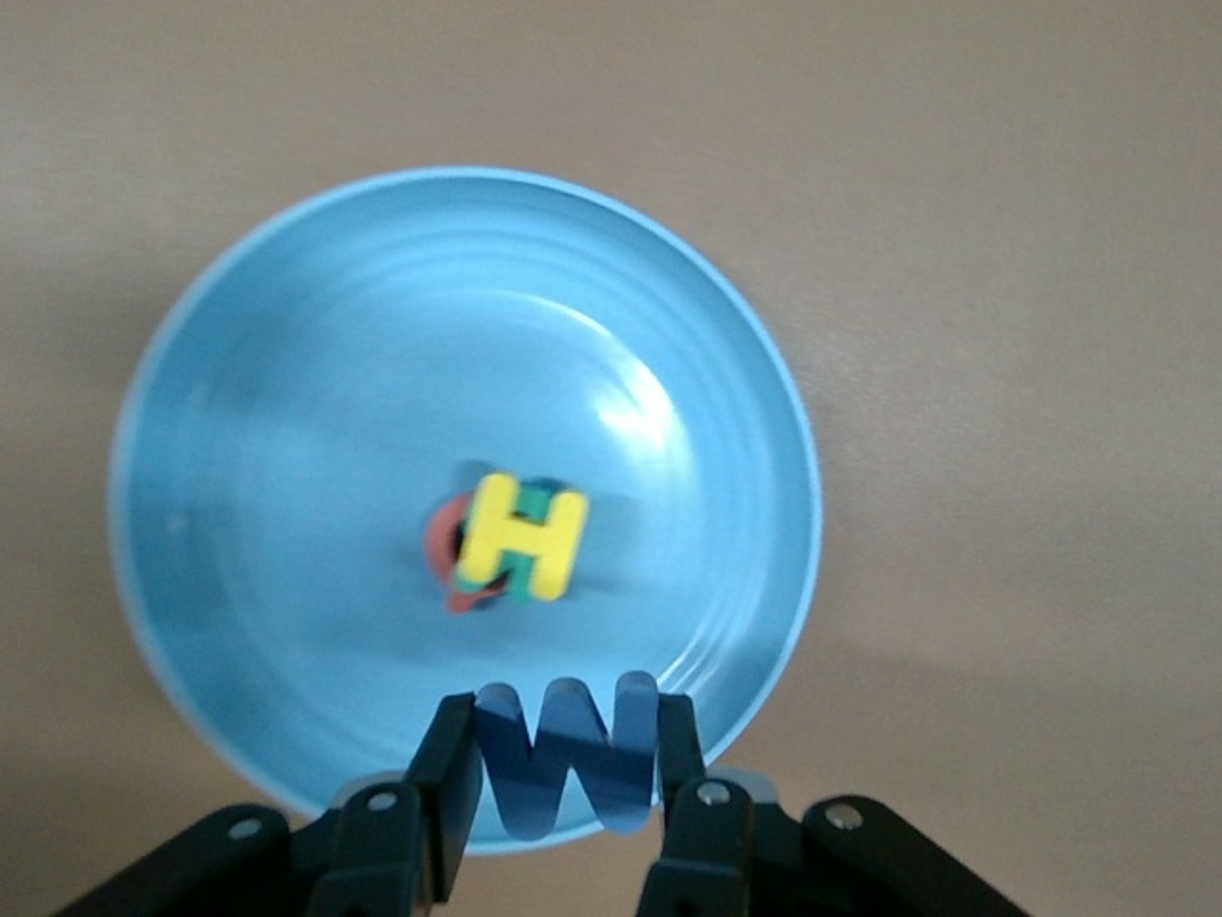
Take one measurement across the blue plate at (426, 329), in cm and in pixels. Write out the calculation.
Physical size ≈ 19.4 cm
Edges: (113, 527), (807, 430)
Size in pixels = √((807 − 113)² + (527 − 430)²) = 701 px
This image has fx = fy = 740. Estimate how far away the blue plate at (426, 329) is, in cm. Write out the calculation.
Depth = focal length × physical size / size in pixels = 740 × 19.4 / 701 = 20.5 cm
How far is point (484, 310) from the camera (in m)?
0.219
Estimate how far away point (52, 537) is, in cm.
22.9
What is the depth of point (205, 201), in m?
0.218
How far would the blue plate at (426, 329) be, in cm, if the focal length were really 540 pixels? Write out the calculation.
Depth = focal length × physical size / size in pixels = 540 × 19.4 / 701 = 14.9 cm
